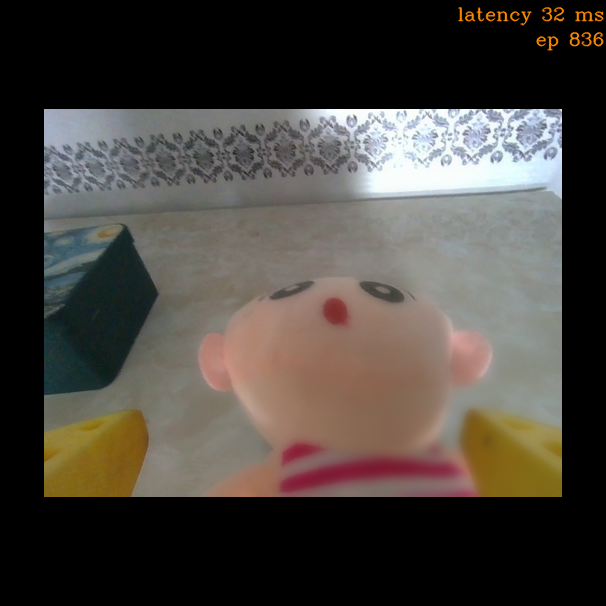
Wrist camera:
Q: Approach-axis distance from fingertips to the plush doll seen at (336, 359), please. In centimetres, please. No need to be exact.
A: Roughly 3 cm.
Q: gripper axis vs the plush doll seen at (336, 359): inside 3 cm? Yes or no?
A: Yes.
